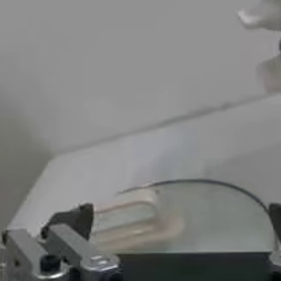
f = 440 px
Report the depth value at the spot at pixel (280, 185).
48.2 centimeters.
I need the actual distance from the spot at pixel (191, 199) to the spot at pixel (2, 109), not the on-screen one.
43.7 centimeters.
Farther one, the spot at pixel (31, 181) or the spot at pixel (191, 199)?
The spot at pixel (31, 181).
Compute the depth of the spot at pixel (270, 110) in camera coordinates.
68.6 centimeters.
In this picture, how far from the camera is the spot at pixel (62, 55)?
75.0 centimeters.
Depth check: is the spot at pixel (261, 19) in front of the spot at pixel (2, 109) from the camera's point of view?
Yes.
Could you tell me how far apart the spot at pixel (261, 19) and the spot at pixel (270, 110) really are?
33.4 centimeters.
